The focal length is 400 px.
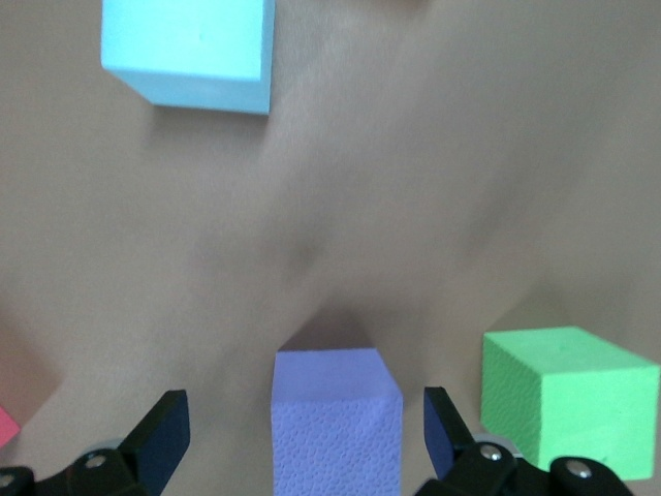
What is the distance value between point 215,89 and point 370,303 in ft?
0.456

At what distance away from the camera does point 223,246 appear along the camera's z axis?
0.222 metres

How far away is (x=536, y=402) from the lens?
0.194m

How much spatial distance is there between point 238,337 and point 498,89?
20.5cm

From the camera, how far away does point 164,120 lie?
8.26 inches

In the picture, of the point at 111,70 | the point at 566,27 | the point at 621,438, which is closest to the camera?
the point at 111,70

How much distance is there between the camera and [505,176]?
0.761ft

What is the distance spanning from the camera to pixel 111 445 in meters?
0.218

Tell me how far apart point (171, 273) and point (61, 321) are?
6.6 centimetres

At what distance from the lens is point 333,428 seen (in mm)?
180

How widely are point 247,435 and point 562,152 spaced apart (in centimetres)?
25.1

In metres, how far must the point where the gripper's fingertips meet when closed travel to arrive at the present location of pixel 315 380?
0.036

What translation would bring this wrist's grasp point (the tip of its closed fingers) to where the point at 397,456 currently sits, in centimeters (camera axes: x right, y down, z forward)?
(4.1, 3.6, 2.0)

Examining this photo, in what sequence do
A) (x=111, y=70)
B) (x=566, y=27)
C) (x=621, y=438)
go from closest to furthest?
(x=111, y=70) < (x=621, y=438) < (x=566, y=27)

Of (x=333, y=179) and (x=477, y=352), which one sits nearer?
(x=333, y=179)

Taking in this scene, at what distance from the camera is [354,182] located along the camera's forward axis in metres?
0.224

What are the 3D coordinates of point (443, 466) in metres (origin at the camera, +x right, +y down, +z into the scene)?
(0.034, 0.066, 0.121)

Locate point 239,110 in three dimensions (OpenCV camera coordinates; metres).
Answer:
(-0.049, -0.073, 0.209)

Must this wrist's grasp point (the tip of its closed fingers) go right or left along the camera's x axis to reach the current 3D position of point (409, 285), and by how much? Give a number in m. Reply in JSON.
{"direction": "right", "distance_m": 0.056}

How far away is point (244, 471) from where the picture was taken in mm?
241

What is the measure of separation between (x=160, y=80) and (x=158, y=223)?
0.081 meters

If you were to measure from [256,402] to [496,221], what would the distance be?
0.177m

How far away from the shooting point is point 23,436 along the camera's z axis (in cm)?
22.5

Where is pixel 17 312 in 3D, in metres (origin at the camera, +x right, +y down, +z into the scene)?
(-0.172, 0.034, 0.215)

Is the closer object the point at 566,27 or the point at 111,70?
the point at 111,70

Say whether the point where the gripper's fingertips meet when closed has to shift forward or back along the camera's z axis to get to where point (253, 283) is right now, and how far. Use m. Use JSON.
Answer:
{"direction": "forward", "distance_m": 0.062}
